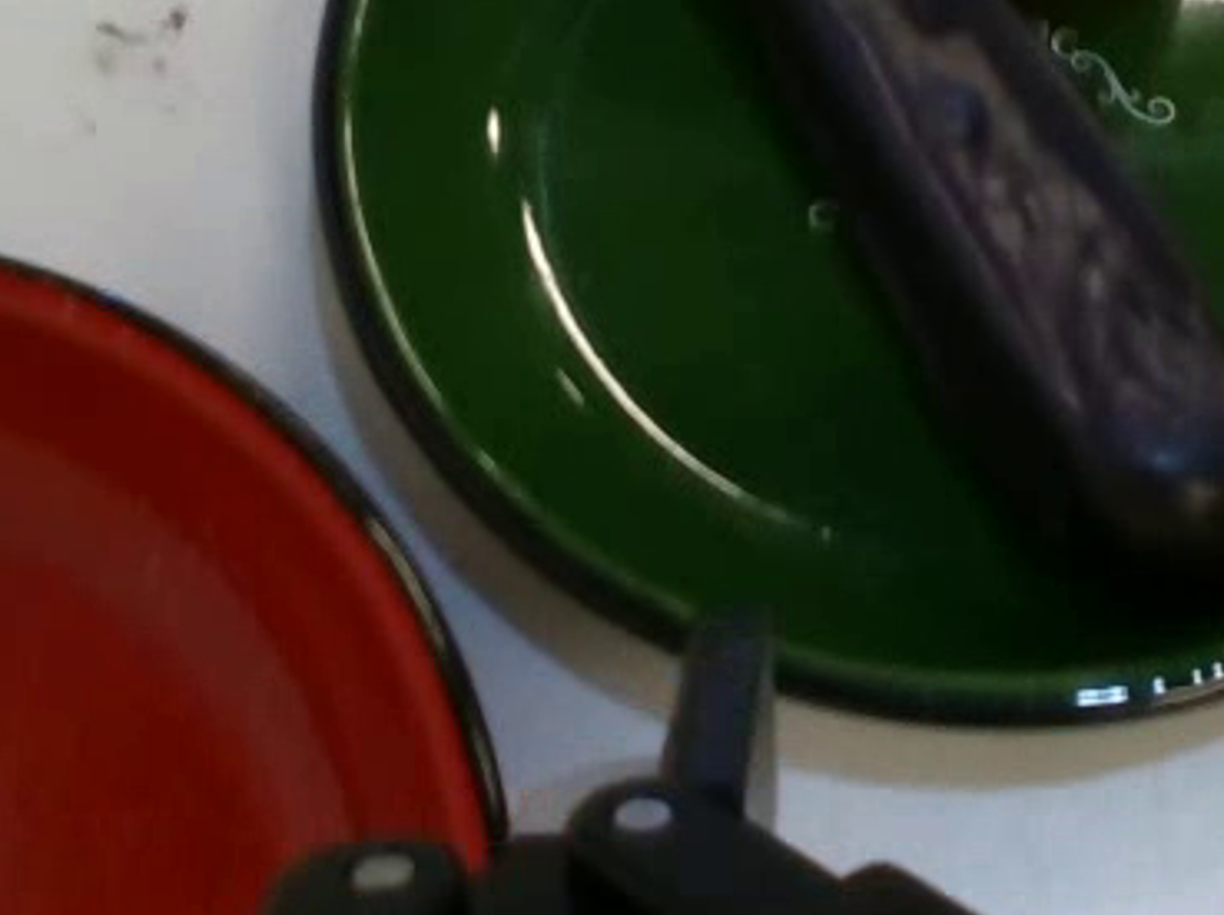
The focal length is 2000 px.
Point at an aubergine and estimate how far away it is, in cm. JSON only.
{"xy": [1049, 303], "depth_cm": 31.3}
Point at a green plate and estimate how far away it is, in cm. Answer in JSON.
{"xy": [621, 326], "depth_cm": 35.2}
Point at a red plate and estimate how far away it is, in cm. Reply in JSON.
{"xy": [114, 658], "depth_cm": 32.2}
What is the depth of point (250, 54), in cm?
37.9
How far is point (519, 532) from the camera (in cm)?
30.7
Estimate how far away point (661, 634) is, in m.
0.300
